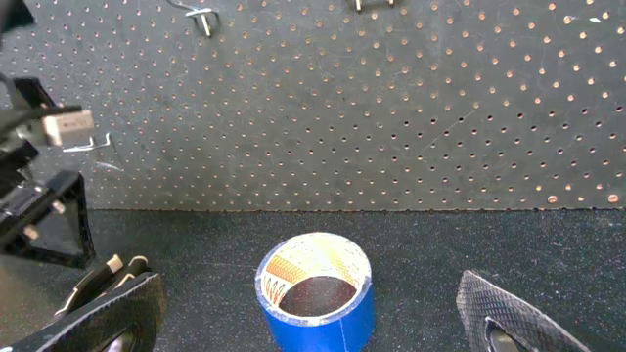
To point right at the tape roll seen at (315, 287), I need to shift 0.0 in to the right and 6.0 in down.
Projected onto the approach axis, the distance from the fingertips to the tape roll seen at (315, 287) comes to 5.4 in.
